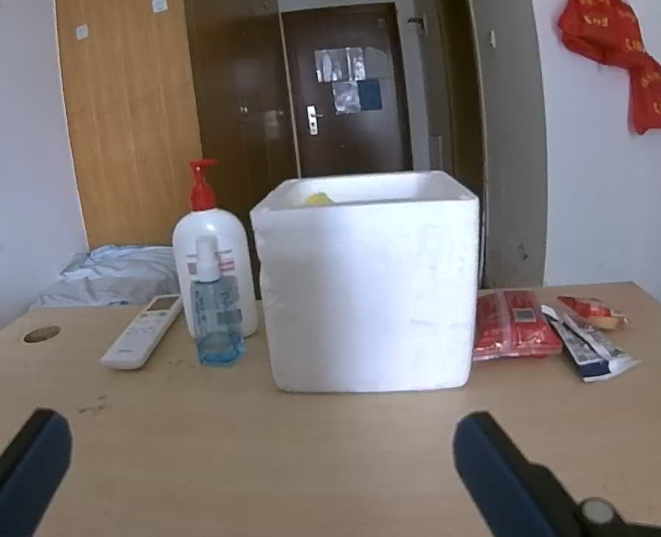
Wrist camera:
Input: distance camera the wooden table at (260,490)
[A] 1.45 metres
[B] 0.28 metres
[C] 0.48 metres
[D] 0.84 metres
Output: B
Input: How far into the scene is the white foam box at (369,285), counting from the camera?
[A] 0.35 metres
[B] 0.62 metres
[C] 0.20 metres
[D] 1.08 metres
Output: A
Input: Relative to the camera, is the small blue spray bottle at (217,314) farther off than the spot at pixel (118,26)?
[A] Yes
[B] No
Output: B
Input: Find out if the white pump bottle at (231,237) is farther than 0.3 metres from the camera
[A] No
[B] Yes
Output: B
